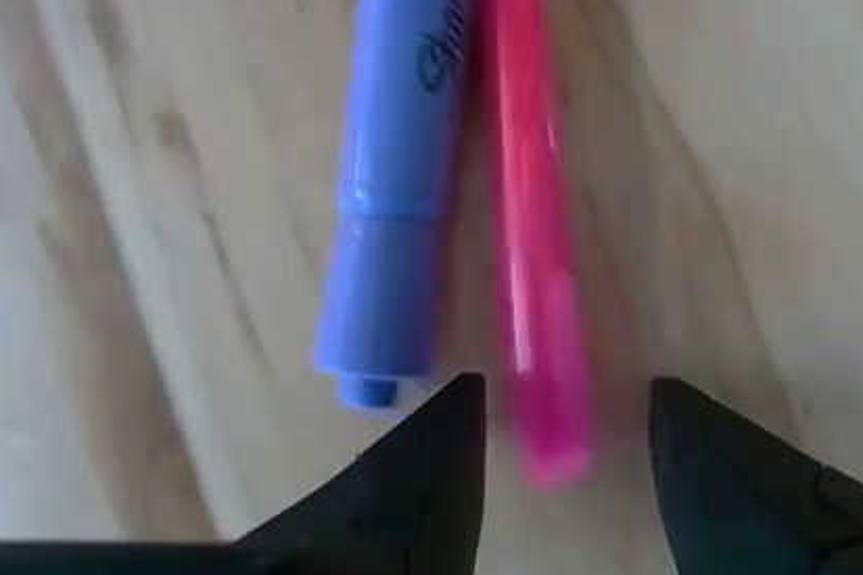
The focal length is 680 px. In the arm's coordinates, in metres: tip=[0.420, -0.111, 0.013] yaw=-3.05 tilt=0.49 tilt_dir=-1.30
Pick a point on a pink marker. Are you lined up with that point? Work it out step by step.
Pink marker: pixel (548, 404)
Spot straight below the gripper: (581, 413)
Offset right in the image ≈ -0.006 m
Offset up in the image ≈ 0.002 m
Image right, in the arm's axes = (cos(yaw), sin(yaw)) = (cos(-3.05), sin(-3.05)) = (-0.996, -0.091)
Image up, in the arm's axes = (-sin(yaw), cos(yaw)) = (0.091, -0.996)
Move = offset right × image right + offset up × image up = -0.006 × (-0.996, -0.091) + 0.002 × (0.091, -0.996) = (0.006, -0.001) m
Goal = tip + move = (0.420, -0.111) + (0.006, -0.001) = (0.426, -0.112) m
Distance to move = √(0.006² + (-0.001)²) = 0.006 m
Lined up (within 0.02 m)? 0.006 < 0.02, so yes
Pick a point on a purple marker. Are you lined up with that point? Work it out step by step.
Purple marker: pixel (377, 323)
Spot straight below the gripper: (581, 413)
Offset right in the image ≈ -0.030 m
Offset up in the image ≈ 0.014 m
Image right, in the arm's axes = (cos(yaw), sin(yaw)) = (cos(-3.05), sin(-3.05)) = (-0.996, -0.091)
Image up, in the arm's axes = (-sin(yaw), cos(yaw)) = (0.091, -0.996)
Move = offset right × image right + offset up × image up = -0.030 × (-0.996, -0.091) + 0.014 × (0.091, -0.996) = (0.031, -0.011) m
Goal = tip + move = (0.420, -0.111) + (0.031, -0.011) = (0.451, -0.122) m
Distance to move = √(0.031² + (-0.011)²) = 0.033 m
Lined up (within 0.02 m)? 0.033 ≥ 0.02, so no
